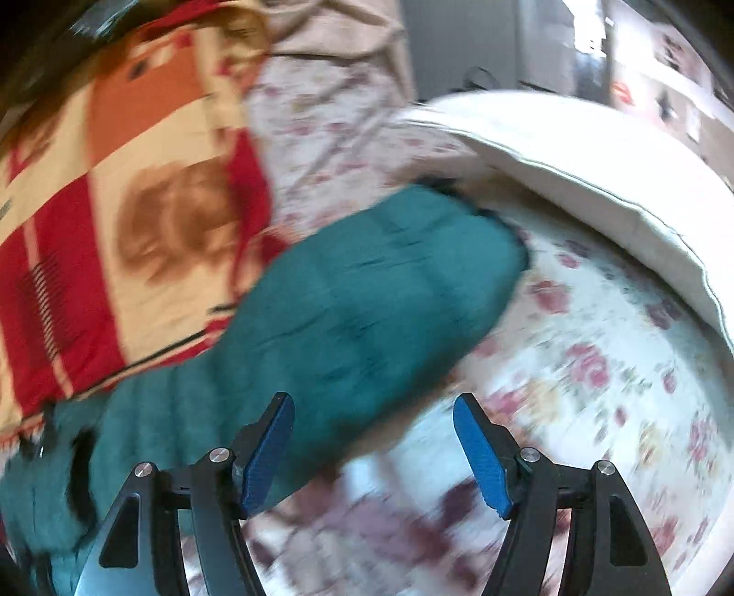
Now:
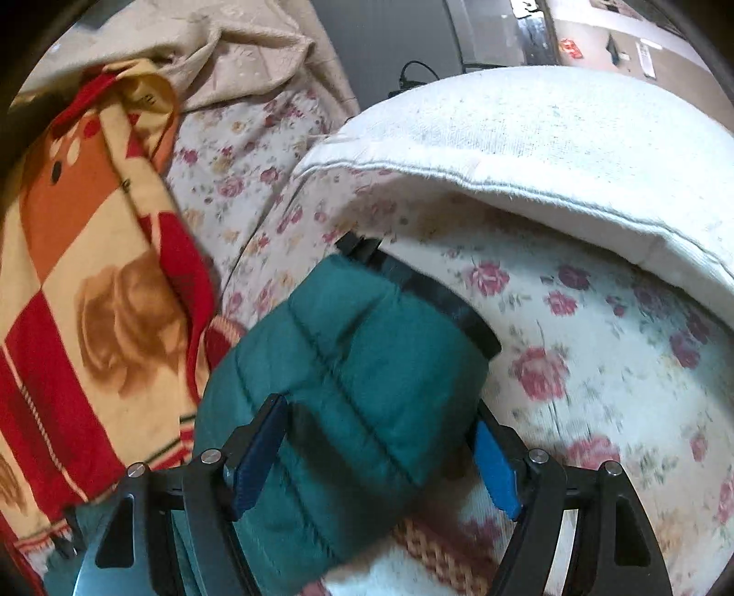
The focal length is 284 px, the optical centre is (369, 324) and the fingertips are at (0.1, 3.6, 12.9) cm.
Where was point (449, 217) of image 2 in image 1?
[486, 193]
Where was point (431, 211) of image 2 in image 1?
[474, 184]
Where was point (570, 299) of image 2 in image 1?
[574, 260]
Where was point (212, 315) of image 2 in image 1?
[265, 225]
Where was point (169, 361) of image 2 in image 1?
[210, 259]
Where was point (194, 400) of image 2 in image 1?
[233, 292]
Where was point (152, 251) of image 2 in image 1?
[225, 156]
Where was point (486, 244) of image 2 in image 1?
[514, 214]
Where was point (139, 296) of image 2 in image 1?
[201, 192]
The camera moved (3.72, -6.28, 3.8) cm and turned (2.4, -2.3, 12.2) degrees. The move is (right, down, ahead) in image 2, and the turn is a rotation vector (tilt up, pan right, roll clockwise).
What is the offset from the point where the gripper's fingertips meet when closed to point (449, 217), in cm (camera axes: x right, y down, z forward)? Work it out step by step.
Match in image 1: (486, 193)
Lens distortion: too large to triangulate
Estimated depth: about 21.3 cm
Right of the camera: about 6.5 cm
Down from the camera: about -8.7 cm
From the fingertips = (right, down, depth) - fingertips = (6.5, -8.7, 21.3) - (0.1, 3.6, 12.9) = (6.4, -12.3, 8.4) cm
Between the fingers? no
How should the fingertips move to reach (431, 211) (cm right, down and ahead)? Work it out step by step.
Match in image 1: (474, 184)
Lens distortion: too large to triangulate
Estimated depth: about 22.5 cm
Right of the camera: about 5.3 cm
Down from the camera: about -9.7 cm
From the fingertips = (right, down, depth) - fingertips = (5.3, -9.7, 22.5) - (0.1, 3.6, 12.9) = (5.2, -13.3, 9.6) cm
Between the fingers? no
